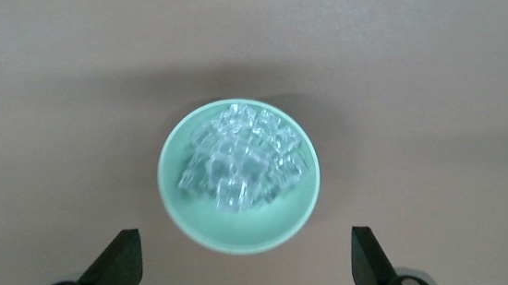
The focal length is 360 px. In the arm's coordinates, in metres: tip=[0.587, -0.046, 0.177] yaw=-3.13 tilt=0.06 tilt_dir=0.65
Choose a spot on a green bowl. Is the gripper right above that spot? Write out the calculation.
Green bowl: pixel (256, 230)
Spot straight below the gripper: (263, 146)
Gap right in the picture ≈ -0.008 m
Gap up in the picture ≈ -0.075 m
Picture right, in the arm's axes = (cos(yaw), sin(yaw)) = (cos(-3.13), sin(-3.13)) = (-1.000, -0.012)
Picture up, in the arm's axes = (-sin(yaw), cos(yaw)) = (0.012, -1.000)
Move = gap right × picture right + gap up × picture up = -0.008 × (-1.000, -0.012) + (-0.075) × (0.012, -1.000) = (0.007, 0.075) m
Goal = tip + move = (0.587, -0.046) + (0.007, 0.075) = (0.594, 0.029) m
Length of the move = √(0.007² + 0.075²) = 0.075 m
Lined up (within 0.02 m)? 0.075 ≥ 0.02, so no
